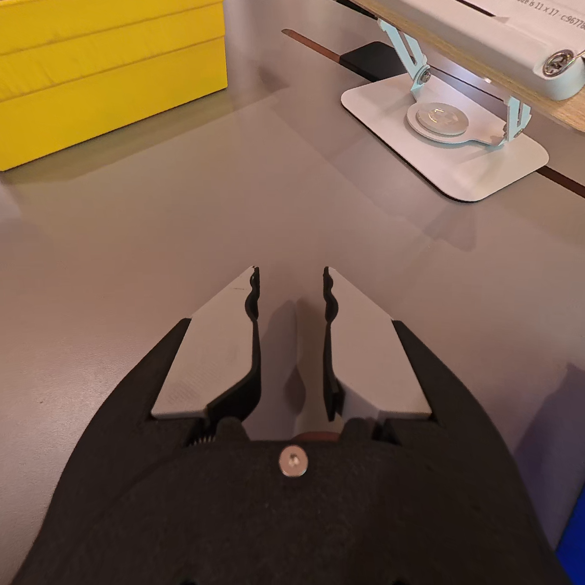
Which is closer: the surface at (242, 79), the grey tabletop seen at (158, 237)? Tell me briefly.
Answer:
The grey tabletop seen at (158, 237) is closer to the camera.
Does the flat base plate seen at (443, 142) appear closer to the camera than the yellow box seen at (111, 79) in this picture? Yes or no?
Answer:
no
I need the actual distance from the surface at (160, 210) to the flat base plate seen at (443, 142), not the on-screen one. No need to be exact. Tell me briefly.
Answer:
I'd say 320 mm.
The surface at (228, 370) or the surface at (160, 210): which one is nearer the camera? Tell me briefly.
Answer:
Closer: the surface at (228, 370)
What's the depth of the surface at (184, 206) in this frame? No need to be exact. Tell me briefly.
Answer:
Approximately 232 mm.
The surface at (379, 53) or the surface at (102, 393), which one's closer? Tell me briefly.
Answer:
The closer one is the surface at (102, 393).
From the camera, how far is the surface at (389, 223)? No need to be exact. Tell me briefly.
Answer:
Roughly 237 mm from the viewpoint.
